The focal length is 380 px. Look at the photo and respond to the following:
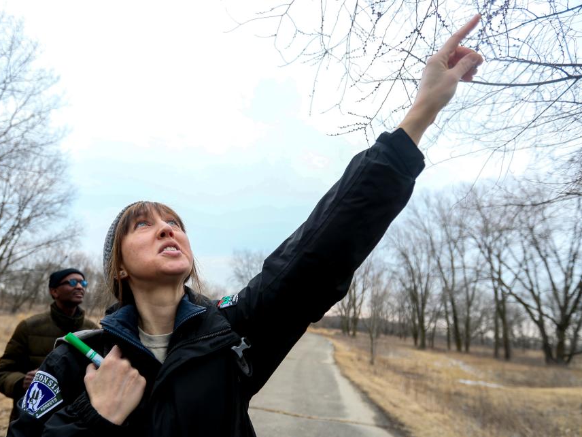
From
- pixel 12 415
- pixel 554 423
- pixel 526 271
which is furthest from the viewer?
pixel 526 271

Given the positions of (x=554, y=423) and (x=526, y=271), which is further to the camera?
(x=526, y=271)

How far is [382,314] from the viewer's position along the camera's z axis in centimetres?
2627

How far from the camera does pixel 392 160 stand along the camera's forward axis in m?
1.24

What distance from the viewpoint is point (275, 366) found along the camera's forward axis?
1.53 m

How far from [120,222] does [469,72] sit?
1.66 m

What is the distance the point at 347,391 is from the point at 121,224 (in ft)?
36.1

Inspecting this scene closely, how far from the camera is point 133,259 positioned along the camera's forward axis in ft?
5.41

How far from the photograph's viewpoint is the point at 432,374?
23.0m

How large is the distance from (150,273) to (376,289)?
26.1 m

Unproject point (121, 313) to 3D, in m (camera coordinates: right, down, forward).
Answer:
(-0.67, 0.38, 1.52)

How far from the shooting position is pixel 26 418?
132cm

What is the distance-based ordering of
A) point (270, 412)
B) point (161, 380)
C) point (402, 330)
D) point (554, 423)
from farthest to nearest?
point (402, 330)
point (554, 423)
point (270, 412)
point (161, 380)

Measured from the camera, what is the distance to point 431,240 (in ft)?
146

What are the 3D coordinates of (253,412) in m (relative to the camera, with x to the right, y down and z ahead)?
(-0.77, 3.96, 7.79)

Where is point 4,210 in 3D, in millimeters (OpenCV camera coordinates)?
(-19040, -514, 25657)

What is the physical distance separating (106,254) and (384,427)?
24.6 feet

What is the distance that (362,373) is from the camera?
638 inches

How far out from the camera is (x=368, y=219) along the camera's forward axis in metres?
1.24

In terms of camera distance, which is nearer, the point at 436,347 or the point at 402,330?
the point at 436,347

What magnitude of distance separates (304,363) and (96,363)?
17.1 metres

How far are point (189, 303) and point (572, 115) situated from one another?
10.0 feet

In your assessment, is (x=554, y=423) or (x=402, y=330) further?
(x=402, y=330)
